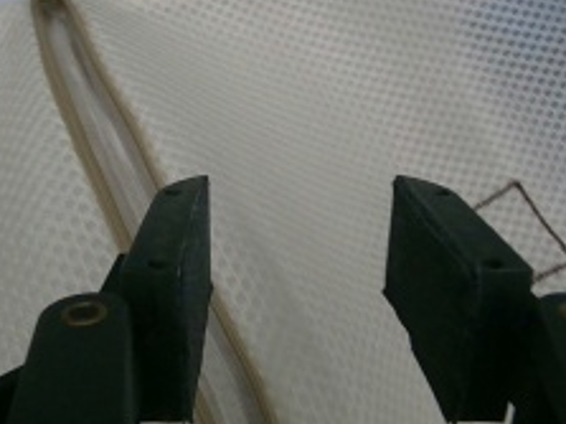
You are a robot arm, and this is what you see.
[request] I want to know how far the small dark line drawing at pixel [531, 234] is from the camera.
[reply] I'd say 19.1cm.
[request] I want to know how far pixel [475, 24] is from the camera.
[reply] I'd say 20.4cm.
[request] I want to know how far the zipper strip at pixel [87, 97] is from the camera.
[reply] I'd say 17.4cm.
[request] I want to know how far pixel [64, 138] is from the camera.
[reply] I'd say 16.6cm.
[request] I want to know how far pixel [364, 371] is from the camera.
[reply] I'd say 16.6cm.
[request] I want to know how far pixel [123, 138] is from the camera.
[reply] I'd say 17.0cm.
